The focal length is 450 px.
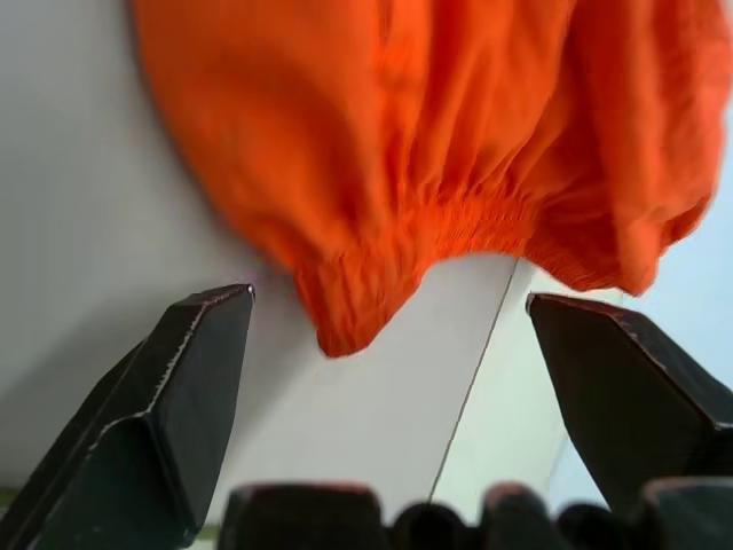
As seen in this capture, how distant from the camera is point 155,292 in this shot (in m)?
0.094

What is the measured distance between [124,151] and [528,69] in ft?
0.330

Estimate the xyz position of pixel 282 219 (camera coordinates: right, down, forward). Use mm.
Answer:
(-16, -11, 91)

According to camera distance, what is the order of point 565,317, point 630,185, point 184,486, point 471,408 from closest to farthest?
point 184,486 < point 565,317 < point 630,185 < point 471,408

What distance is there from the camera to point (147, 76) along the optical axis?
0.274 feet

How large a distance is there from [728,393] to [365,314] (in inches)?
2.91

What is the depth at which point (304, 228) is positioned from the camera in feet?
0.303

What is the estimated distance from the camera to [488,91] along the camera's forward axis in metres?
0.113

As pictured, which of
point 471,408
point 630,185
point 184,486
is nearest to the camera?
point 184,486

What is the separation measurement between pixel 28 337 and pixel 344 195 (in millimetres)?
65

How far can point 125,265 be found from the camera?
88 mm

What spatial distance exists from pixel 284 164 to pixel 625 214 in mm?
119

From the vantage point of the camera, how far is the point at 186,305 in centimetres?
7.6

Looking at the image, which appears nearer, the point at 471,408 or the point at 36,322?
the point at 36,322

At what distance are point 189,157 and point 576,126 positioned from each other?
11.9cm

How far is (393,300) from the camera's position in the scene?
122mm

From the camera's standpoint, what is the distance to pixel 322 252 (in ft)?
0.321

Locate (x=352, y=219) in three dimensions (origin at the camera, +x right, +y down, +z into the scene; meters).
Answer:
(-0.002, -0.012, 0.101)

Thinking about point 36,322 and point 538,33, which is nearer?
point 36,322

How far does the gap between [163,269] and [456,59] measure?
81mm

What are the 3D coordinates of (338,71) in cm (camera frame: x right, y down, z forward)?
(-0.4, -3.6, 7.9)

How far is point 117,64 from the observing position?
0.080 metres
